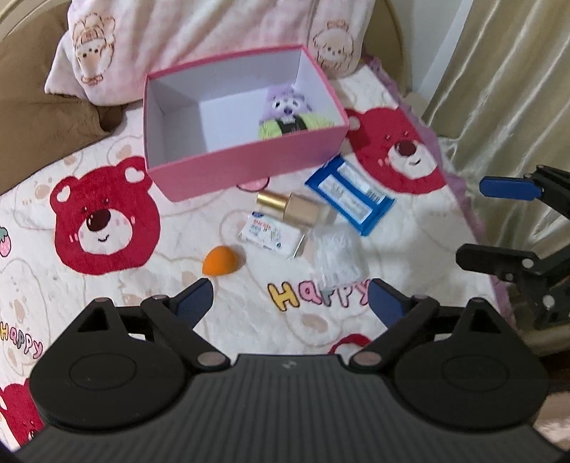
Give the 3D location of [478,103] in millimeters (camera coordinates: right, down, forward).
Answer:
(532, -348, 537)

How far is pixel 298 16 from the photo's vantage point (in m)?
0.36

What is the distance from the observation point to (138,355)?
0.06 m

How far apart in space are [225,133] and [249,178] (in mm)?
104

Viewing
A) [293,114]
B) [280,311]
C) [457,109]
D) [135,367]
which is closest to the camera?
[135,367]

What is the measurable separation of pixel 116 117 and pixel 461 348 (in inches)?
23.27

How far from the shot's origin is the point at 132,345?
6.1 cm

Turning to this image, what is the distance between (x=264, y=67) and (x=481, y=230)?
1.629ft

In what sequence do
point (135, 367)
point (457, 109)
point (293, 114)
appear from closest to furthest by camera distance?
point (135, 367) < point (293, 114) < point (457, 109)

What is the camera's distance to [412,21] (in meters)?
0.56

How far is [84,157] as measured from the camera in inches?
15.30

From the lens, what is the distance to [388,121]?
0.47 m

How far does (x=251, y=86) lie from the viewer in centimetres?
44.3

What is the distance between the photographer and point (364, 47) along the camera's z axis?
54.3 cm

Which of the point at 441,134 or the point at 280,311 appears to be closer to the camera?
the point at 280,311

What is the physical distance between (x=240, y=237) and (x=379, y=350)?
328mm

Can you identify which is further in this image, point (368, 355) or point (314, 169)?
point (314, 169)

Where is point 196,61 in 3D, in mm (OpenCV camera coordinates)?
(-150, -270, 351)

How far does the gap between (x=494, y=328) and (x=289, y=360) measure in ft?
0.23

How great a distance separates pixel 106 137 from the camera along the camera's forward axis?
1.339 feet

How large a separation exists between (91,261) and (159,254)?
128 millimetres

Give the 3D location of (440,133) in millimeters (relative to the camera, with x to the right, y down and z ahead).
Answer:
(482, -298, 706)

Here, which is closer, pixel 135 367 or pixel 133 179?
pixel 135 367
